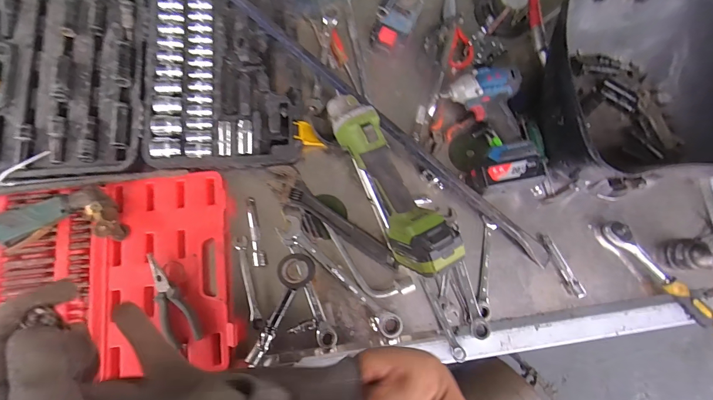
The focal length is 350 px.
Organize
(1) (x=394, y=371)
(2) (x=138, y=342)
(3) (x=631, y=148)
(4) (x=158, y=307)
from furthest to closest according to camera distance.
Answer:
(3) (x=631, y=148)
(4) (x=158, y=307)
(1) (x=394, y=371)
(2) (x=138, y=342)

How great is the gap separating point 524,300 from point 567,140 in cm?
28.5

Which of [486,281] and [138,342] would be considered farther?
[486,281]

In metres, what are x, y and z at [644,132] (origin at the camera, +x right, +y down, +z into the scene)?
(0.491, -0.116, 0.592)

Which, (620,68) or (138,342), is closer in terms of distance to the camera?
(138,342)

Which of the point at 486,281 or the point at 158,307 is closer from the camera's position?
the point at 158,307

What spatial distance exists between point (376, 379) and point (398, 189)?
28.7 cm

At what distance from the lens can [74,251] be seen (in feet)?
1.799

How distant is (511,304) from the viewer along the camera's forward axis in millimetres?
609

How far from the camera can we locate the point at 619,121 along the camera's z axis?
612 millimetres

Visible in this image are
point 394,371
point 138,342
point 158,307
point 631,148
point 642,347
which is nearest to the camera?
point 138,342

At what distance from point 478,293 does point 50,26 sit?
873 millimetres

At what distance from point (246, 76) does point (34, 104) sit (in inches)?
13.66

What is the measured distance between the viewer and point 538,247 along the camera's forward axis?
615mm

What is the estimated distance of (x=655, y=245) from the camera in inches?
22.62

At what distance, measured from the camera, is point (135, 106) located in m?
0.579

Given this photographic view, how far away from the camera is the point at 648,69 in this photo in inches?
23.75

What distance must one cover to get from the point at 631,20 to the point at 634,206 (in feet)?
1.033

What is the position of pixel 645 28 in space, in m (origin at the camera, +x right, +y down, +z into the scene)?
(0.478, -0.284, 0.574)

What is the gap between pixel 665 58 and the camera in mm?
572

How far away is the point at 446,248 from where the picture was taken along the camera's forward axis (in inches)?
19.74

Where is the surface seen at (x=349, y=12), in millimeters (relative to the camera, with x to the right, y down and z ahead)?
(-14, -353, 654)

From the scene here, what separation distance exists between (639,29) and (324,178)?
590 millimetres
